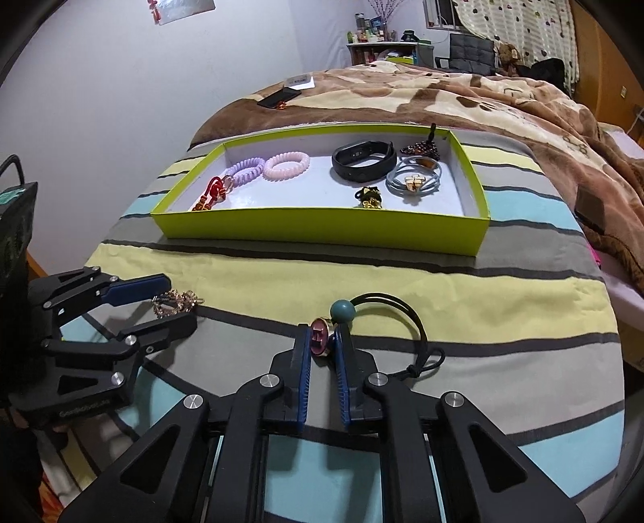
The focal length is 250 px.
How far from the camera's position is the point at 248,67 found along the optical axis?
1210 mm

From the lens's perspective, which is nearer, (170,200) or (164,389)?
(164,389)

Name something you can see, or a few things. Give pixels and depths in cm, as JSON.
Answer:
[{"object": "teal bead", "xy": [342, 311], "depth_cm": 12.3}, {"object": "pink disc", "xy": [319, 342], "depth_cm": 11.9}, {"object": "lime-green tray", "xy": [322, 233], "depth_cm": 16.1}]

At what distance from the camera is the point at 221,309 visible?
15.0 cm

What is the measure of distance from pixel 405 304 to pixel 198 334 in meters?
0.13

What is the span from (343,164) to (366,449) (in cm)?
23.1

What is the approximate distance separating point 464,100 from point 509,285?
2.390ft

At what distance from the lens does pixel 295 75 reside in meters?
1.51

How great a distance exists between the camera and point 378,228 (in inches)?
5.73

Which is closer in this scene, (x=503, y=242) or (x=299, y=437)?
(x=299, y=437)

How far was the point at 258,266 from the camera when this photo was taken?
0.17 metres

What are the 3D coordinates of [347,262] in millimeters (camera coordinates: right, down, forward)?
(17, -4, 155)

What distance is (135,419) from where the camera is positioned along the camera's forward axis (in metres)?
0.10

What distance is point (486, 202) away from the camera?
125 mm

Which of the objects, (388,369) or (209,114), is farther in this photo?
(209,114)

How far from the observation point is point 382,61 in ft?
3.64

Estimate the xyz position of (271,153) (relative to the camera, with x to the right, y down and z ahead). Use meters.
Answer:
(-0.060, -0.141, 0.273)

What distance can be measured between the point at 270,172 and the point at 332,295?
160mm
